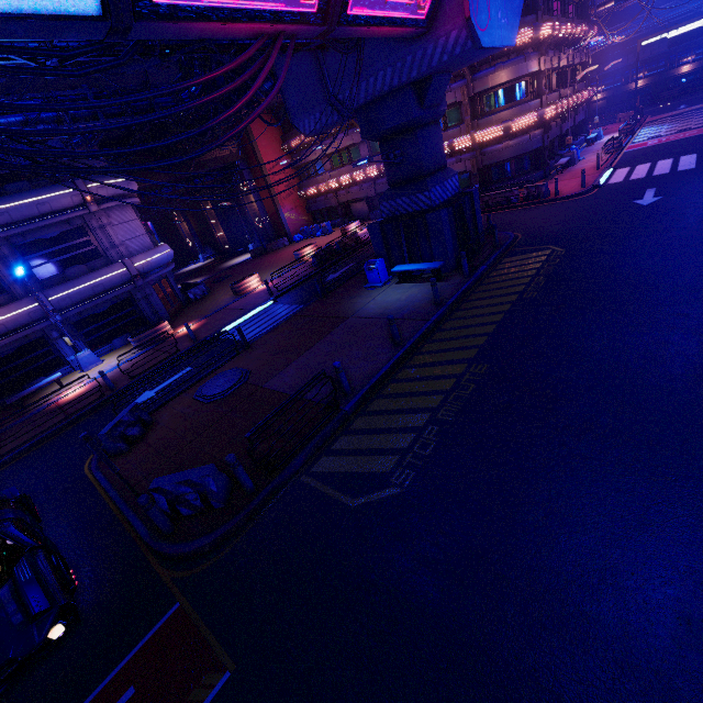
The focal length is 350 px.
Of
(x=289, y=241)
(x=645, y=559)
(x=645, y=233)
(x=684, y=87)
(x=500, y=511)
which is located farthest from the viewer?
(x=684, y=87)

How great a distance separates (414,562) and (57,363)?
78.4ft

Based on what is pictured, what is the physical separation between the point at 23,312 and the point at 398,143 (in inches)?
816

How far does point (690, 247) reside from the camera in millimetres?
11602

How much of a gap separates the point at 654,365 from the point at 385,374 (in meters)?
6.29

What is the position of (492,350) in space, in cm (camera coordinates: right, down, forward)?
(402, -2, 1001)

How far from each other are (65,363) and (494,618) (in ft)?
82.4

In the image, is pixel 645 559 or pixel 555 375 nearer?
pixel 645 559

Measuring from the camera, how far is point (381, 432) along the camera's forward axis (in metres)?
8.52

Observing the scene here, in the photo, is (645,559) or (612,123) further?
(612,123)

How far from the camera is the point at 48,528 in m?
9.25

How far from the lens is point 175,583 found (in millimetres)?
6660

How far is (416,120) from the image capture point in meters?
14.1

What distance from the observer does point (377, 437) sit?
8.40 meters

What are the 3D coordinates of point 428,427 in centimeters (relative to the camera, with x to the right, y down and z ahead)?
(180, 177, 815)

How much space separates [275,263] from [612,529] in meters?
30.6

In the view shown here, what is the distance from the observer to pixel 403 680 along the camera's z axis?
4441 millimetres

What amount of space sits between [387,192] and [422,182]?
1.88 meters

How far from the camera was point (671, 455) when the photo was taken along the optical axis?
5859mm

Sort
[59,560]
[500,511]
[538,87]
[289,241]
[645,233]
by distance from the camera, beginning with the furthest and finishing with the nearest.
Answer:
1. [289,241]
2. [538,87]
3. [645,233]
4. [59,560]
5. [500,511]

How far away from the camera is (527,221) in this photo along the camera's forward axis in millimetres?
19703

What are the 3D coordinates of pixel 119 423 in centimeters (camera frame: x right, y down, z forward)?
(-736, 228, 1113)
